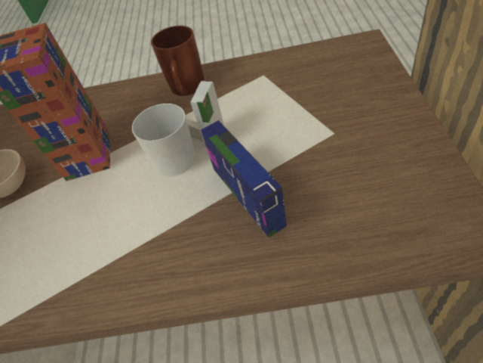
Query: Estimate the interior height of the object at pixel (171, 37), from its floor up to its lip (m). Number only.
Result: 0.095
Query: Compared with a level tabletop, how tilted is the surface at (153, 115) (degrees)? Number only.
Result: 87
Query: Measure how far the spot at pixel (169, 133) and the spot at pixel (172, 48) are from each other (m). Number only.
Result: 0.148
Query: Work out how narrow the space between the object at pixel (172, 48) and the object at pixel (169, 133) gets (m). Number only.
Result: 0.084
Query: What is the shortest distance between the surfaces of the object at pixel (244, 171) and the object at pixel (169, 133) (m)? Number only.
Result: 0.032
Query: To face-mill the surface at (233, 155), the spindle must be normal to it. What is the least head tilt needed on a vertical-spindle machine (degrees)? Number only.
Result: 0
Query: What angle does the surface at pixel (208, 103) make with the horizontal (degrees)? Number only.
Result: 90
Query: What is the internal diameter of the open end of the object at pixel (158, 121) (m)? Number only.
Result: 0.078
